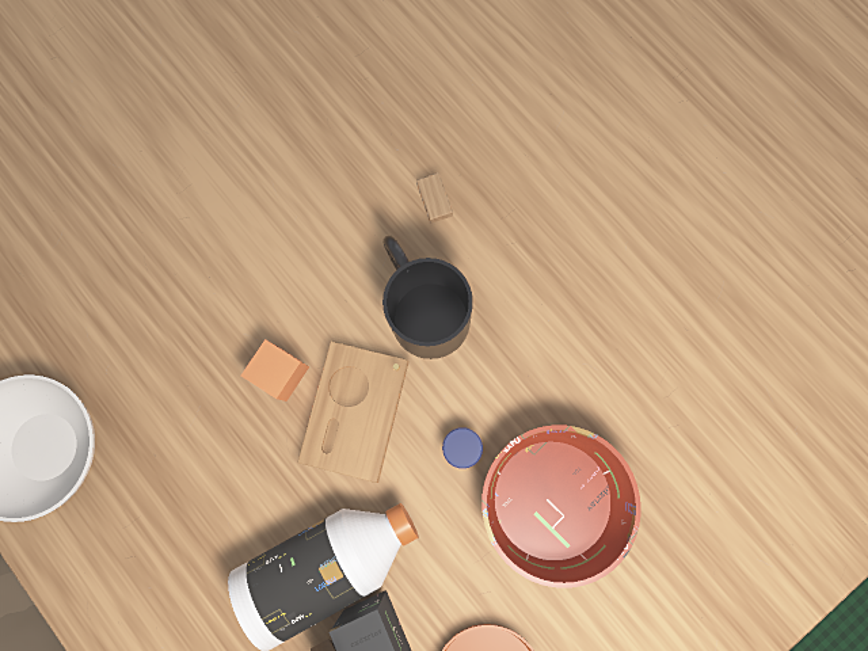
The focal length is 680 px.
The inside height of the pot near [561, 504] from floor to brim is 5 centimeters.
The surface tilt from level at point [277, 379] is 1°.
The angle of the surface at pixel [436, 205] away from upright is 90°.
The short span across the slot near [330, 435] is 1 centimeter.
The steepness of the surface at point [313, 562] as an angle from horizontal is 17°.
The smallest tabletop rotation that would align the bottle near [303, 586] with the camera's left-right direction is 29°.
